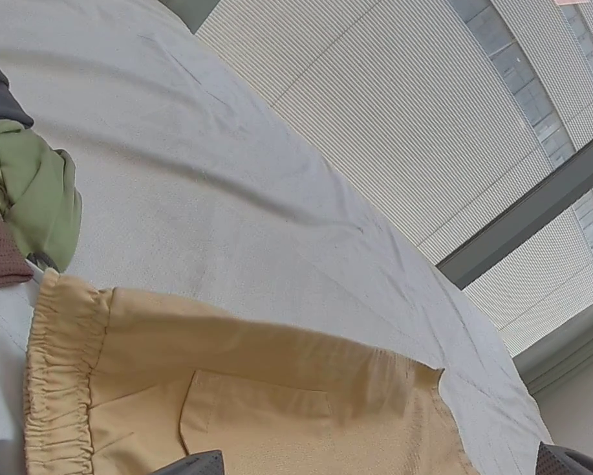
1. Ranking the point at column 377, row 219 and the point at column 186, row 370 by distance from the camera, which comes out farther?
the point at column 377, row 219
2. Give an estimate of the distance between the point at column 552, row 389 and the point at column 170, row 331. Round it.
219 cm
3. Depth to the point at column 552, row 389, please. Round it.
146 cm
